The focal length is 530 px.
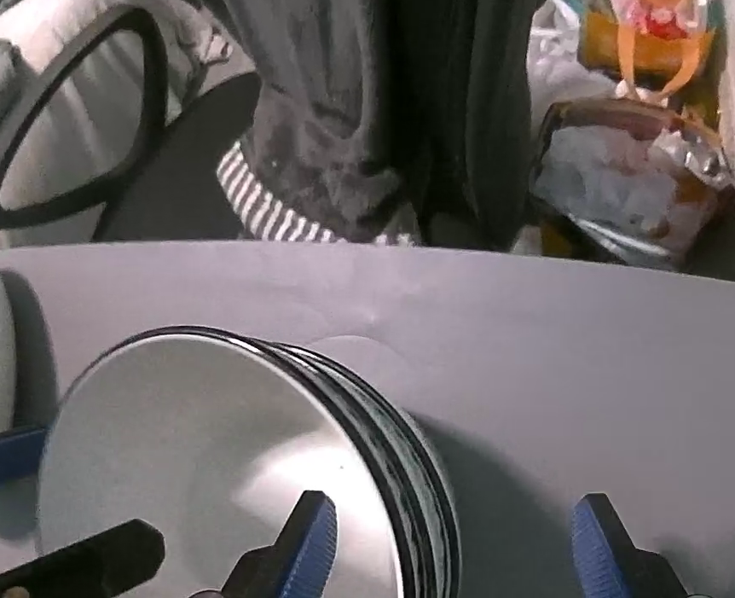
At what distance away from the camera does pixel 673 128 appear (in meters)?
0.52

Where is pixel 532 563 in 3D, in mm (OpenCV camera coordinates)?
(50, 82, 144)

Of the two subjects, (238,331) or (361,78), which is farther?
(361,78)

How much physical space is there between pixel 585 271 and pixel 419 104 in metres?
0.21

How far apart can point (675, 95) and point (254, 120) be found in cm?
49.4

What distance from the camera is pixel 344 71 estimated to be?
31.2cm

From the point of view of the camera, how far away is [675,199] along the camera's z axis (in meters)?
0.51

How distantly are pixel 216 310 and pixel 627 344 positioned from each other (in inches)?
6.21

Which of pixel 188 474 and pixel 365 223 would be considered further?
pixel 365 223

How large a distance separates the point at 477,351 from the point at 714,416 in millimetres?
79

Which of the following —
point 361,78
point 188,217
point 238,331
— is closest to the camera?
point 238,331

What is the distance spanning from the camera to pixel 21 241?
2.234ft

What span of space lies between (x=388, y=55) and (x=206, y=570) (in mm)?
261

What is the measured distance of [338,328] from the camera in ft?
0.63

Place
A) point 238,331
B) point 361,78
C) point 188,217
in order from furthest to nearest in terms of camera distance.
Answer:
point 188,217 > point 361,78 > point 238,331

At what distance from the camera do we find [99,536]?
0.12 metres

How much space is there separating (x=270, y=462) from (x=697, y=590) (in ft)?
0.47

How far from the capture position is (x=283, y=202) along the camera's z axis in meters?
0.45

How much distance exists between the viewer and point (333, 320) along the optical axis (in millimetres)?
193

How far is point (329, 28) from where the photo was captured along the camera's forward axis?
28.4 cm

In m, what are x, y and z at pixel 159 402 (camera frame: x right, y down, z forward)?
(-0.061, 0.027, 0.142)

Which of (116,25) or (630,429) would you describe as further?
(116,25)

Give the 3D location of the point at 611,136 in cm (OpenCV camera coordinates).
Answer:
(26.7, -19.4, 53.8)
